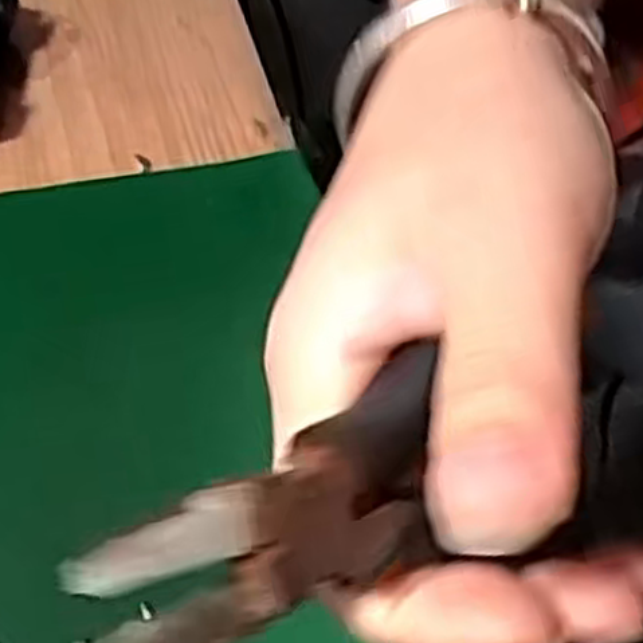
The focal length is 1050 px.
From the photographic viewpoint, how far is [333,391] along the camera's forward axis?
0.18m

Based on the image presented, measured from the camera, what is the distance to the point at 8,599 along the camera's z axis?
273 millimetres

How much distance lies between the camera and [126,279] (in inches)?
13.00

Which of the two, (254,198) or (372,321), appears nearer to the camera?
(372,321)

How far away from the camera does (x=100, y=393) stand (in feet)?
1.01

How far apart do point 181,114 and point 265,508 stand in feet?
0.85

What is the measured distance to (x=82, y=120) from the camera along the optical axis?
380 millimetres

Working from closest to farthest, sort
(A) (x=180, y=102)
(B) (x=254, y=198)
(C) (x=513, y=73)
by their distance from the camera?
(C) (x=513, y=73), (B) (x=254, y=198), (A) (x=180, y=102)

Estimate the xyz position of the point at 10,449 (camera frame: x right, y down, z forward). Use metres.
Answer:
(-0.088, 0.036, 0.297)

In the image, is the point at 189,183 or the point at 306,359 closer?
the point at 306,359

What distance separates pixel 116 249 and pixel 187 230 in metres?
0.03

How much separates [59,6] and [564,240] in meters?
0.31

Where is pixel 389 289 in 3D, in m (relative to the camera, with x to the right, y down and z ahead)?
(0.011, -0.005, 0.175)

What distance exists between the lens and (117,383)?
0.31 m

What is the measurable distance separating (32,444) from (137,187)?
104mm

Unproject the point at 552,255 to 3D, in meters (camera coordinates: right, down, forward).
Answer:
(0.035, -0.010, 0.165)

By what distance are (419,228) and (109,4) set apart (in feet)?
0.96

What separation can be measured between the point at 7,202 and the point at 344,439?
0.713 ft

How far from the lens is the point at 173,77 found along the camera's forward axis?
397mm

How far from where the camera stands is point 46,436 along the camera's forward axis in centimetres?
29.9

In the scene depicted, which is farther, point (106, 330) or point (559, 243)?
point (106, 330)

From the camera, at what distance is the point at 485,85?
0.19 meters

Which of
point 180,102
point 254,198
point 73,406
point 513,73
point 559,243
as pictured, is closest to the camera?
point 559,243
